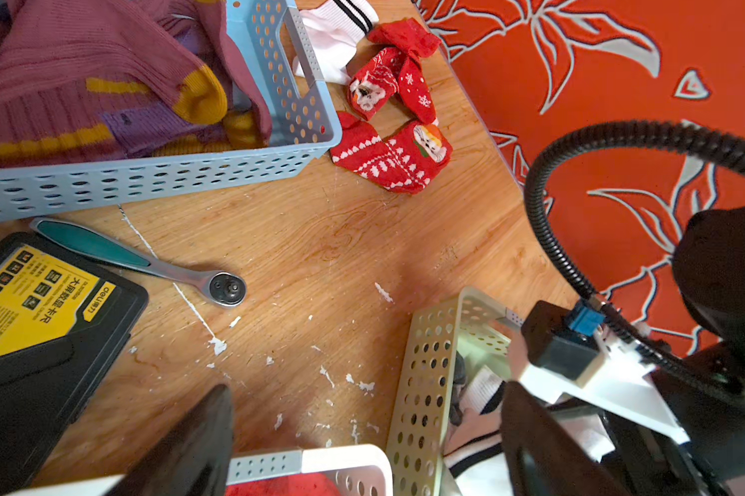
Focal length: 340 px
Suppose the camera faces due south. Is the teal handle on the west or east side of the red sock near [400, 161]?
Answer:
east
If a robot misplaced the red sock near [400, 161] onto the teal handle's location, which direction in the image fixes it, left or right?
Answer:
right
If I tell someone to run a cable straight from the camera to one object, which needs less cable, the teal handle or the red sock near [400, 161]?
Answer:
the teal handle
